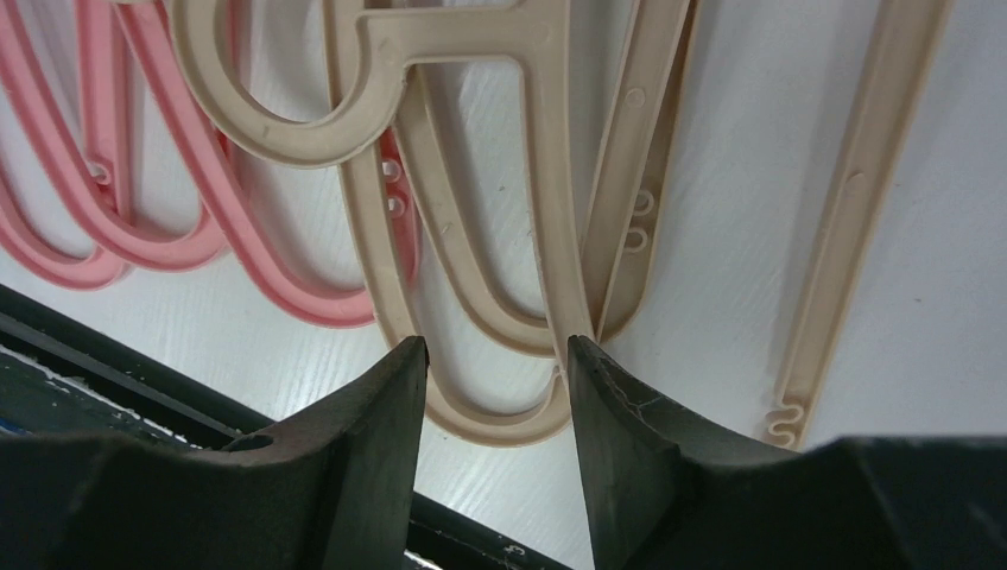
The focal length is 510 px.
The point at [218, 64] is 3.3cm above the table.
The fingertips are 6.7cm off the table.
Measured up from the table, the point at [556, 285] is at 2.0cm.
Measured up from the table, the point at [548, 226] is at 2.2cm.
